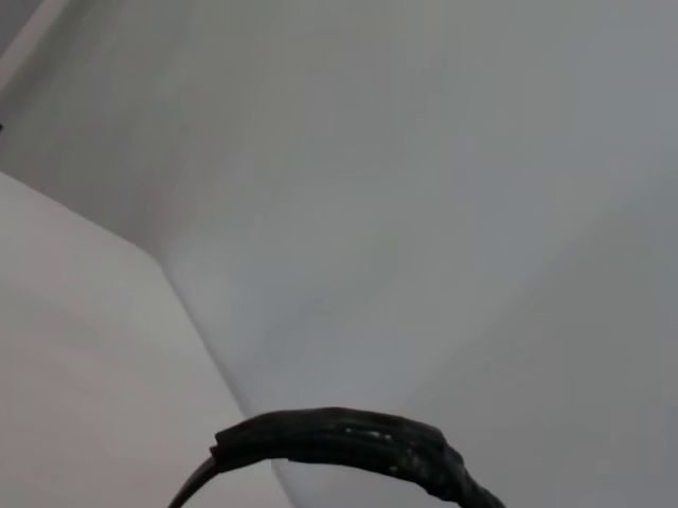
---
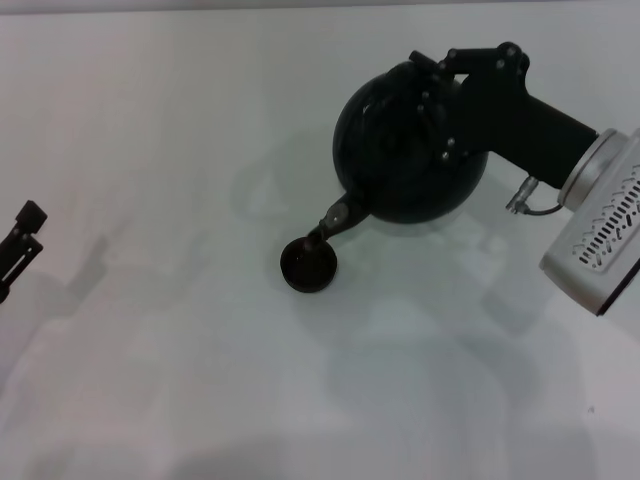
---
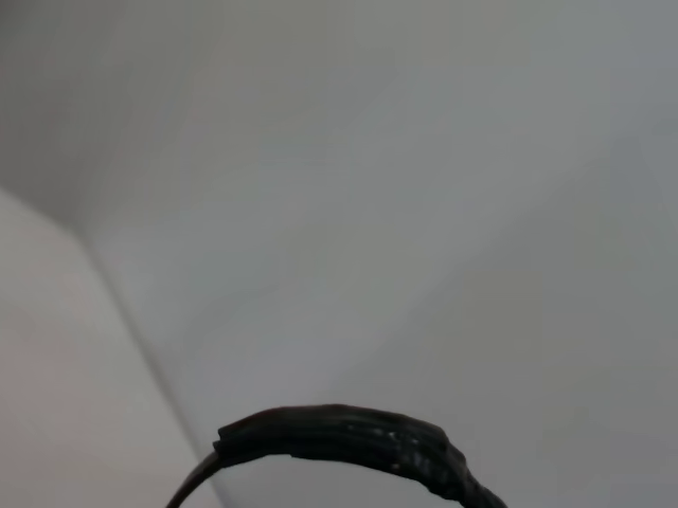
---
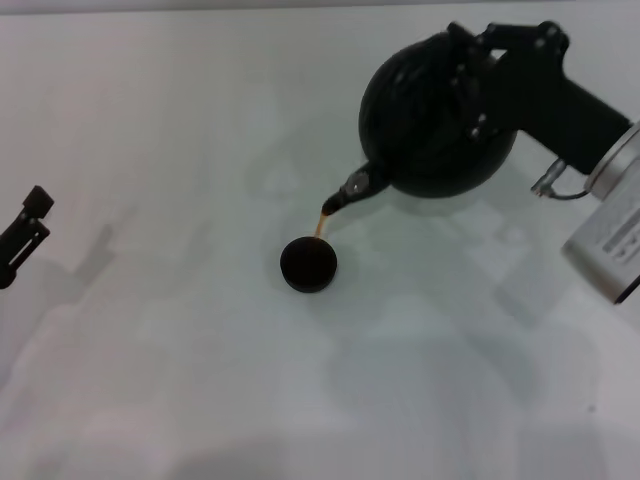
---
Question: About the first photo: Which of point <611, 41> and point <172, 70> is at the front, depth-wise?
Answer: point <611, 41>

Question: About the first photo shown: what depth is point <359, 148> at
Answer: ~71.1 cm

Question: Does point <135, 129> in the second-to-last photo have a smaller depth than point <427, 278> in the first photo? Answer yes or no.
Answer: no

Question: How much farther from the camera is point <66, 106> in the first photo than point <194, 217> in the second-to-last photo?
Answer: 54.8 cm

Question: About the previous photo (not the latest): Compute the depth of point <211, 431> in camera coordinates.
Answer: ~59.7 cm

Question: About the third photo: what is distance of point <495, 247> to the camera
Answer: ~52.9 cm

